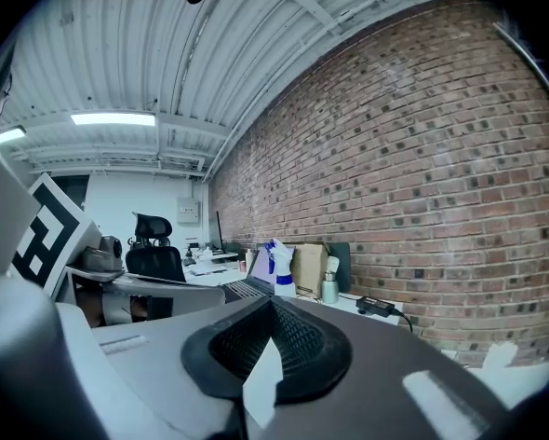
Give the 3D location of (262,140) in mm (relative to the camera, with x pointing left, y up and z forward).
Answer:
(118, 824, 1342)

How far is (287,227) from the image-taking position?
105.1 cm

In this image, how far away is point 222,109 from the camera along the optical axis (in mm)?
1551

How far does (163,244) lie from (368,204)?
1.769 m

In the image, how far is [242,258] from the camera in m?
1.453

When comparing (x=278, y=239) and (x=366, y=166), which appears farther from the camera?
(x=278, y=239)

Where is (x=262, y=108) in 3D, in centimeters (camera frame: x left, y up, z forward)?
(12.6, 124.5, 133.5)

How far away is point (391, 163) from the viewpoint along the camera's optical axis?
523mm

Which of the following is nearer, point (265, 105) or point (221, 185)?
point (265, 105)

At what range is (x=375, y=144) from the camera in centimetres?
57.2

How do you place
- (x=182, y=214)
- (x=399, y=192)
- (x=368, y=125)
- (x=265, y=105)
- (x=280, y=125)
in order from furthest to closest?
(x=182, y=214) → (x=265, y=105) → (x=280, y=125) → (x=368, y=125) → (x=399, y=192)

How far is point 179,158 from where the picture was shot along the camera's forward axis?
2409 millimetres

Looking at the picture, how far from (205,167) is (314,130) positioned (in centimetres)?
265.6

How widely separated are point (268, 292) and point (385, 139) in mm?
943

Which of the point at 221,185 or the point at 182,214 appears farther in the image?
the point at 182,214

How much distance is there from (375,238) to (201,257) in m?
1.413

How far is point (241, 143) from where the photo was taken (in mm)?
1730

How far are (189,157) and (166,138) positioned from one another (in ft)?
1.701

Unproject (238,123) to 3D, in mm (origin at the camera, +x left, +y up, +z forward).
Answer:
(417, 1133, 1440)

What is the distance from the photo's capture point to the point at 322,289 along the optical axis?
1.778ft

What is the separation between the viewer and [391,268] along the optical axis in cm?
51.2

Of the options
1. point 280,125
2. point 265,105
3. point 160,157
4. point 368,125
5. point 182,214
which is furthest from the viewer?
point 182,214

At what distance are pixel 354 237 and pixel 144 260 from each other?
1.157 meters
